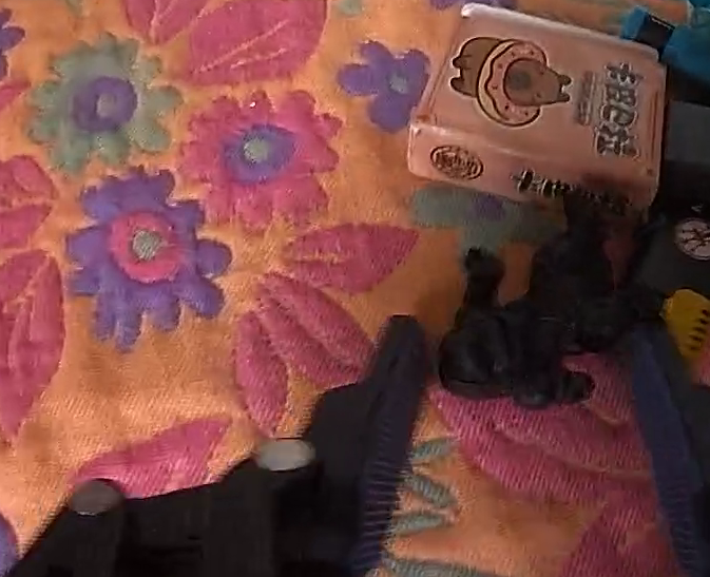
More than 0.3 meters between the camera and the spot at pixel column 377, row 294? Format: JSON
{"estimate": false}
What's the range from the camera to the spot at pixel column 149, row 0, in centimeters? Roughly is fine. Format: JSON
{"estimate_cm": 18}
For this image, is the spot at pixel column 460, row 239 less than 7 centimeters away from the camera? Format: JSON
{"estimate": false}
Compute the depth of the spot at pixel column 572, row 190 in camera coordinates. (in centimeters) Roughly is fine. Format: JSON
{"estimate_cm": 13}
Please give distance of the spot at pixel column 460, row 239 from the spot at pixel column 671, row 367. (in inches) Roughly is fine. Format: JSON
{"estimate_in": 2}
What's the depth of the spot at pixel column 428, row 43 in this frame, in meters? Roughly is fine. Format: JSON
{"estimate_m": 0.17}
